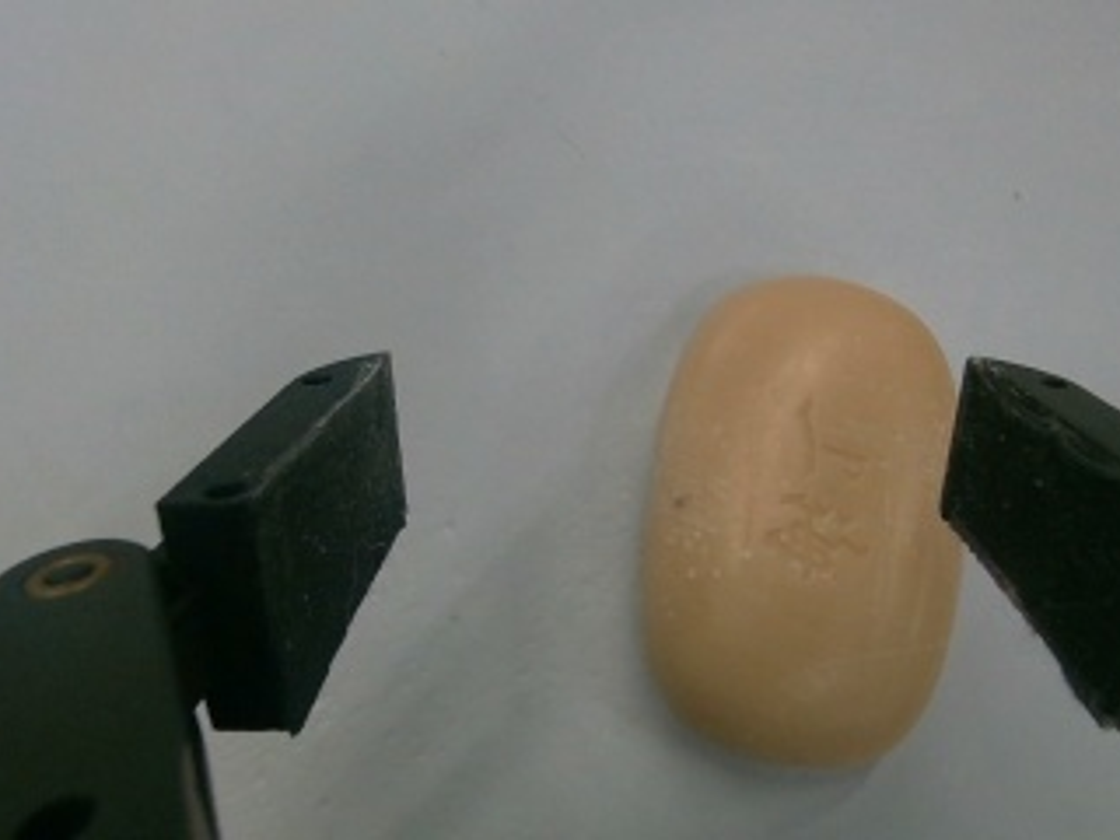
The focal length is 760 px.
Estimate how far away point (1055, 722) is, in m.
0.149
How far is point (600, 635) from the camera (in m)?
0.152
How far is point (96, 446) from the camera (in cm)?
16.1
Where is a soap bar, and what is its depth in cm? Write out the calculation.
Position in the image: (799, 523)
Edges: (771, 761), (840, 283)
Span in pixels = sqrt((840 - 771)**2 + (761 - 283)**2) = 483 px
Real span ~ 9.0 cm
Depth = focal length * real span / span in pixels = 760 * 9.0 / 483 = 14.2 cm
